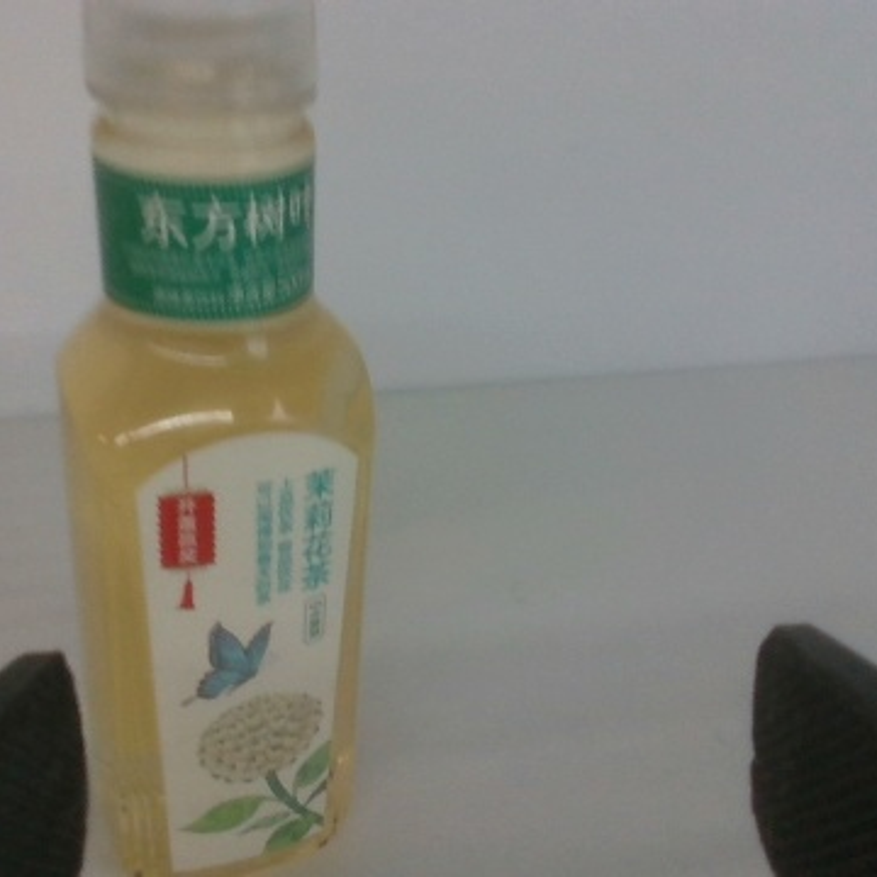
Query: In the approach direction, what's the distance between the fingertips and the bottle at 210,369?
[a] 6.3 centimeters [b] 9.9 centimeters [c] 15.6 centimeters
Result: [b]
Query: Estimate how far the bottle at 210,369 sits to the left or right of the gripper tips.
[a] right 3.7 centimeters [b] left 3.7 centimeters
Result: [b]
